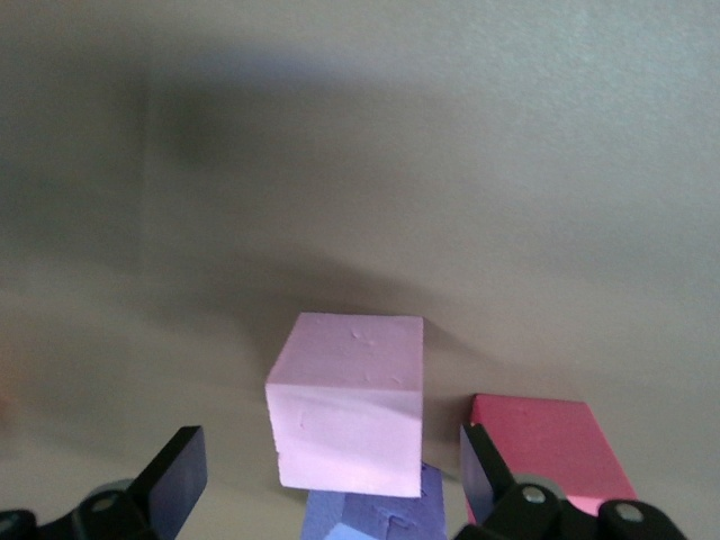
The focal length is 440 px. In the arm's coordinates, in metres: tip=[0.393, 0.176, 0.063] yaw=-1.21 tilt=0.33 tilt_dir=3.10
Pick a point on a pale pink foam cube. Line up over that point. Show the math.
Pale pink foam cube: at (343, 387)
Spot straight below the gripper: (339, 409)
Gap right in the picture ≈ 0.002 m
Gap up in the picture ≈ 0.010 m
Picture right, in the arm's axes = (cos(yaw), sin(yaw)) = (cos(-1.21), sin(-1.21)) = (0.353, -0.936)
Picture up, in the arm's axes = (-sin(yaw), cos(yaw)) = (0.936, 0.353)
Move = gap right × picture right + gap up × picture up = 0.002 × (0.353, -0.936) + 0.010 × (0.936, 0.353) = (0.010, 0.002) m
Goal = tip + move = (0.393, 0.176) + (0.010, 0.002) = (0.403, 0.178) m
Distance to move = √(0.010² + 0.002²) = 0.010 m
Lined up before moving (within 0.02 m)? 0.010 < 0.02, so yes
